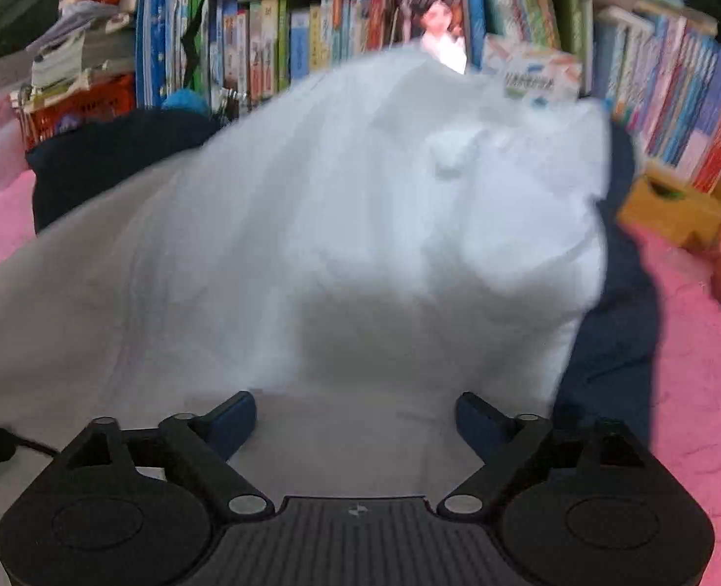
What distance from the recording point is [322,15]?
0.36 m

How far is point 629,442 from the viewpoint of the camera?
67 millimetres

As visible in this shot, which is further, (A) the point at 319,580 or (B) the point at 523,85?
(B) the point at 523,85

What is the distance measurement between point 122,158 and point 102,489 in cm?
24.9

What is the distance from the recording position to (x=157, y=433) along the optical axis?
3.05 inches

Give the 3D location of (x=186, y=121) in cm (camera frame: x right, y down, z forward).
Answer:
(-13.9, -13.9, 25.0)

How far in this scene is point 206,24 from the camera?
361mm

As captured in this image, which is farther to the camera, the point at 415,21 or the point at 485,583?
the point at 415,21

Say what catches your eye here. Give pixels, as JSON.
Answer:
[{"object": "white garment", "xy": [339, 228]}]

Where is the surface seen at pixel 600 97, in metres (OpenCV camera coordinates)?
(0.281, -0.234, 0.322)

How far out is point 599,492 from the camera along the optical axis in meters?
0.05

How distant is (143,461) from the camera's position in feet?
0.24

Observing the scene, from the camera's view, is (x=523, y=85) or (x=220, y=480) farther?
(x=523, y=85)

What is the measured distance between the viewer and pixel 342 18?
357 millimetres

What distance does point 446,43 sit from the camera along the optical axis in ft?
1.12

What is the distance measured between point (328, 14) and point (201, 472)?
1.574ft

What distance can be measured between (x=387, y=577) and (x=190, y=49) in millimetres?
548

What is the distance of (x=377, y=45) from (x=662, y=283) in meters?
0.39
